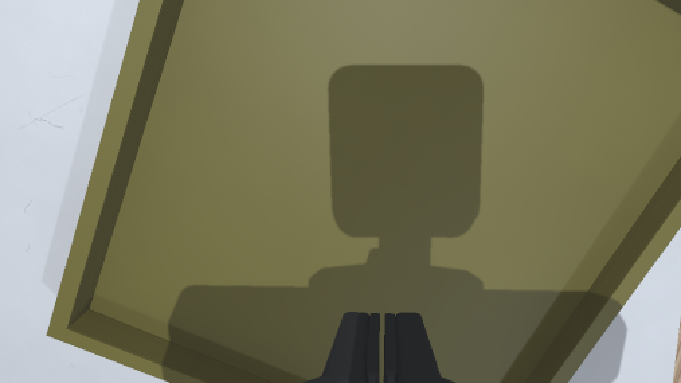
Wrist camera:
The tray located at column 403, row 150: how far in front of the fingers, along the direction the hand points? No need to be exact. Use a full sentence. In the pointing direction, the distance still to close between the jaws and the tray located at column 403, row 150 is 14 centimetres.
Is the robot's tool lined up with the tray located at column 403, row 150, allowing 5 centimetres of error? yes
